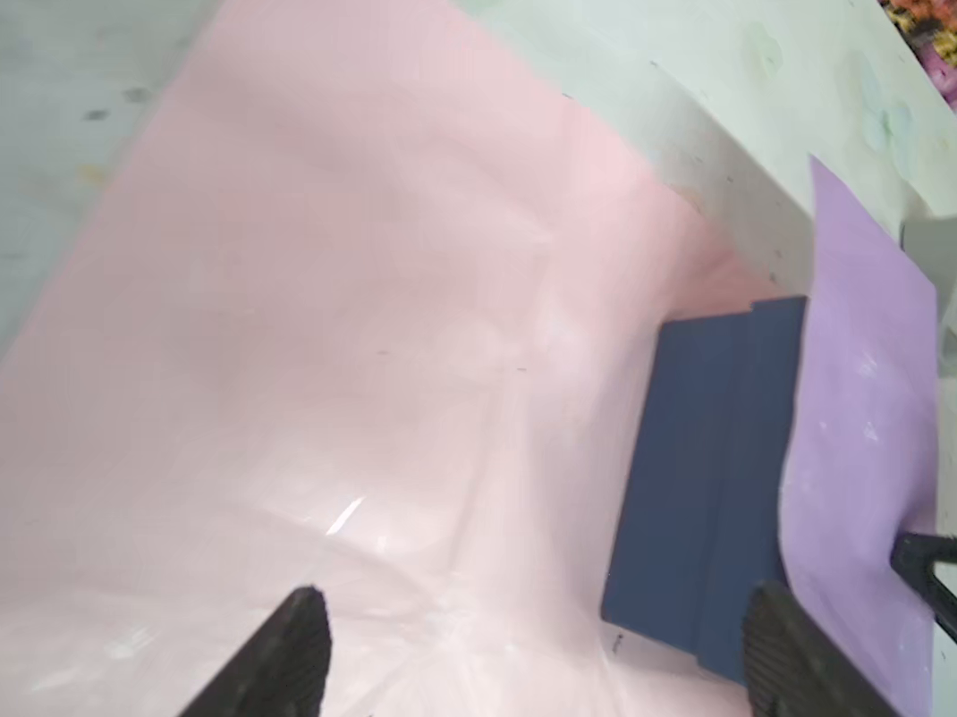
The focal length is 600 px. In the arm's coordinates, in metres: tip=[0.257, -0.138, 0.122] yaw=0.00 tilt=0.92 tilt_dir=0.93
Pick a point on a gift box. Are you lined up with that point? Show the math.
Gift box: at (707, 487)
Spot straight below the gripper: (297, 535)
Error right in the image ~ 0.143 m
Error up in the image ~ 0.008 m
Image right, in the arm's axes = (cos(yaw), sin(yaw)) = (cos(0.00), sin(0.00)) = (1.000, 0.000)
Image up, in the arm's axes = (-sin(yaw), cos(yaw)) = (0.000, 1.000)
Move = error right * image right + error up * image up = 0.143 * (1.000, 0.000) + 0.008 * (0.000, 1.000) = (0.143, 0.008) m
New position = tip + move = (0.257, -0.138) + (0.143, 0.008) = (0.400, -0.130) m
Length of the move = sqrt(0.143**2 + 0.008**2) = 0.143 m
Lined up (within 0.02 m)? 0.143 >= 0.02, so no
